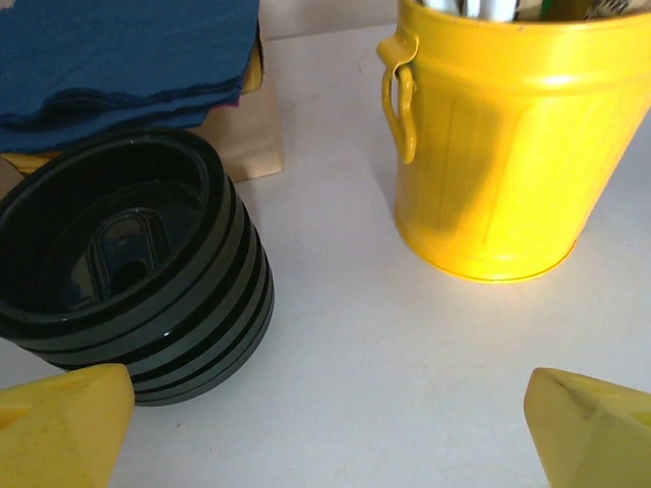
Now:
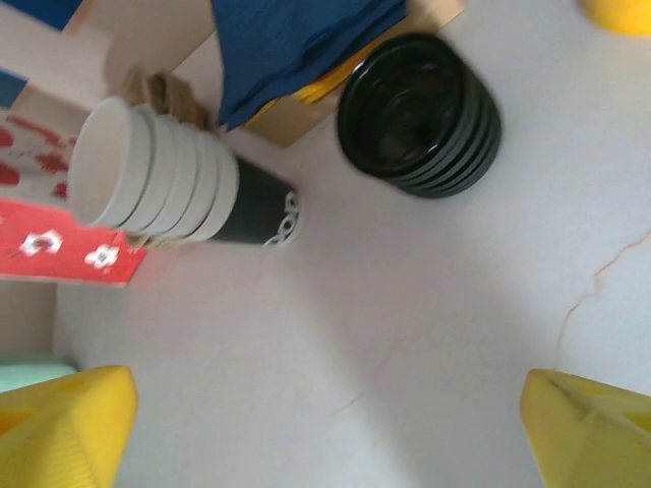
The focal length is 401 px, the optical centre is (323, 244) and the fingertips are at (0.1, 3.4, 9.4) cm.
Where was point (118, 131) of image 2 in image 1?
out of view
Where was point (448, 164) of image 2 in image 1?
[149, 343]
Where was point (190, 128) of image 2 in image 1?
out of view
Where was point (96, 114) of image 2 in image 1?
out of view
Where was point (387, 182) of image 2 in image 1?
[17, 341]
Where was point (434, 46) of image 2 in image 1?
[200, 155]
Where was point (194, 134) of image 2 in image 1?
out of view
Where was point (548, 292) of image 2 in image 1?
out of view
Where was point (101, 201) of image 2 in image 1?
out of view
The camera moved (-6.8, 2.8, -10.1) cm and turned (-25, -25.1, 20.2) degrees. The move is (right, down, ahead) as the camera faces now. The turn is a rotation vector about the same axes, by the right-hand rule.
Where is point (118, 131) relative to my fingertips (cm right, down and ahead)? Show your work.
In image 1: out of view, so can't triangulate
Depth by eye ≈ 25.6 cm
Right of the camera = (x - centre x) × depth / focal length = (118 - 323) × 25.6 / 401 = -13.1 cm
Down from the camera = (y - centre y) × depth / focal length = (131 - 244) × 25.6 / 401 = -7.2 cm
Offset = (right, down, depth) - fingertips = (-13.1, -7.2, 25.6) - (0.1, 3.4, 9.4) = (-13.2, -10.6, 16.2) cm
Between the fingers? no
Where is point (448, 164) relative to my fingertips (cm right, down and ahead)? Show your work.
In image 1: (149, 343)
Lens distortion: small
Without the rotation = (149, 343) rotated by (25, 25.1, -20.2) degrees = (346, 184)
Parallax in x = 346 - 448 = -102 px
Pixels from centre = 346 - 323 = 23 px
Depth = (focal length × move right - pixels from centre × move ahead) / parallax = (401 × (-6.8) - 23 × (-10.1)) / (-102) = (-2726.8 - (-232.3)) / (-102) = -2494.5 / (-102) = 24.5 cm
Right of the camera = (x - centre x) × depth / focal length = (448 - 323) × 24.5 / 401 = 7.6 cm
Down from the camera = (y - centre y) × depth / focal length = (164 - 244) × 24.5 / 401 = -4.9 cm
Offset = (right, down, depth) - fingertips = (7.6, -4.9, 24.5) - (0.1, 3.4, 9.4) = (7.5, -8.3, 15.1) cm
Between the fingers? no
